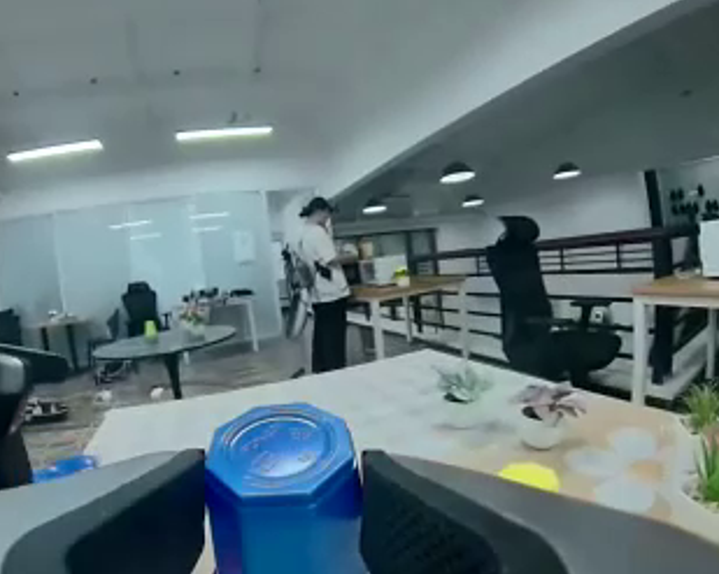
(1) i need the depth for the point at (303,498)
(in meters) Round it.
Solution: 0.1 m.
(2) Is the blue cup at (289,531) less than 0.2 m away from where the picture was taken? (yes/no)
Solution: Yes.
(3) Distance of the point at (501,84) from the lens? (in meters) Round it.
Solution: 2.5 m.
(4) i need the depth for the point at (354,115)
(in meters) Round it.
Solution: 4.6 m.
(5) How far would I have to move to get from the point at (547,66) to the blue cup at (289,531) in a straight line? (in meters) Round it.
Solution: 2.9 m.
(6) Distance from camera to the point at (247,217) minus distance to the point at (547,66): what is it? (in meters) Round it.
Solution: 3.0 m.
